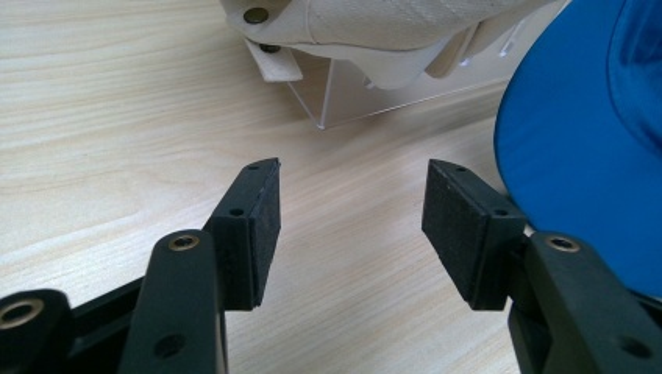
**Question:** need distance pixel (186, 159) to pixel (139, 183)
I need it in centimetres.
**Answer:** 2.6 cm

**Question:** need distance pixel (439, 352) to pixel (234, 170)
I need it in centimetres.
**Answer:** 13.3 cm

**Question:** need distance pixel (373, 56) to pixel (464, 69)
I need it in centimetres.
**Answer:** 14.4 cm

**Question:** the depth at pixel (186, 159), in centimetres?
**Answer:** 18.1 cm

**Question:** I want to know how far pixel (439, 352) is from the camera. I need it in centimetres.
**Answer:** 14.7 cm

**Question:** Could you estimate how far pixel (373, 56) is from the camera, in centimetres?
**Answer:** 11.9 cm

